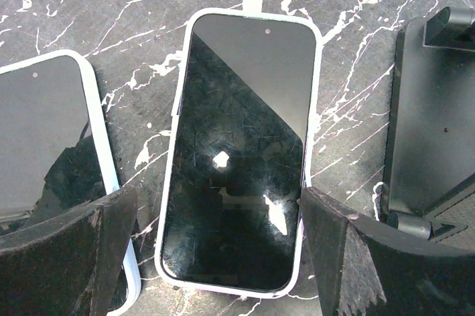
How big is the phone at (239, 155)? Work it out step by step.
Physical size ~ 15.4 cm
Edge pixels: (223, 292), (257, 13)
Size in the image = sqrt((257 - 223)**2 + (292 - 13)**2) = 281 px
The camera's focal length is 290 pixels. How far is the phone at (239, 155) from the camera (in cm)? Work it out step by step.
Distance = focal length * physical size / size in the image = 290 * 15.4 / 281 = 15.9 cm
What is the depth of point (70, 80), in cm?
16.4
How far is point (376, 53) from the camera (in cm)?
16.7
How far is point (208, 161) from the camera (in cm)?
15.8
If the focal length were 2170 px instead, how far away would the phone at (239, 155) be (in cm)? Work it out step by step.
Distance = focal length * physical size / size in the image = 2170 * 15.4 / 281 = 118.9 cm
